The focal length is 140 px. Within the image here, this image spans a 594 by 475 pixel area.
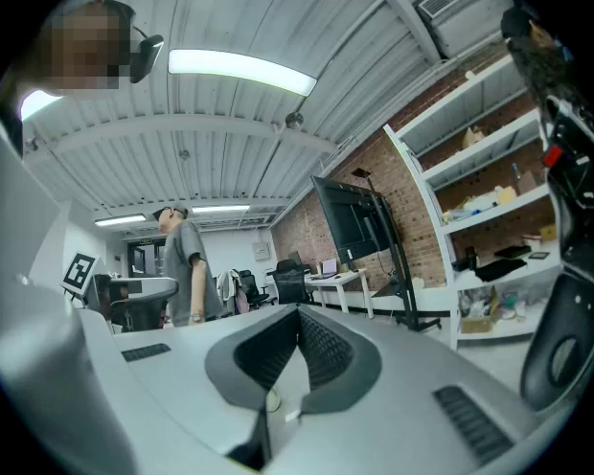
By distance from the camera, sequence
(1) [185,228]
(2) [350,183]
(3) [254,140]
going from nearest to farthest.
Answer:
(1) [185,228] < (3) [254,140] < (2) [350,183]

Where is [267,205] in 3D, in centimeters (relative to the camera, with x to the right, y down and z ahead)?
(-75.4, -82.8, 363.0)

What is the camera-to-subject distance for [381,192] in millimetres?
1726

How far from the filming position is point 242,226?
176.28 inches

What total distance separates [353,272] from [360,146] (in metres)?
1.876

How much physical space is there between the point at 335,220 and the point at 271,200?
9.794 feet

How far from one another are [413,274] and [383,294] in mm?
766

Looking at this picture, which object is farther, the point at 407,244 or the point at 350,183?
the point at 350,183

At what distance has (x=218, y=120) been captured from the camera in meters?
1.278

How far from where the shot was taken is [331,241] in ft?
8.803

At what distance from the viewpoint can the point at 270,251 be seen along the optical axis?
4.915m

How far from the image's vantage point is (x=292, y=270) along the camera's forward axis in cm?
226.2

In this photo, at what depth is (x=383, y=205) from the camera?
51.37 inches

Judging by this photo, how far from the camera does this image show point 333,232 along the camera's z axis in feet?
3.135

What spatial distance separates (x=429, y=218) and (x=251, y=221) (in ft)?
14.684

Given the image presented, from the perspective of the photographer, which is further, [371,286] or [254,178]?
[254,178]

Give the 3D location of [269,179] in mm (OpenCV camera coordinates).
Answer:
(-581, -1233, 2917)
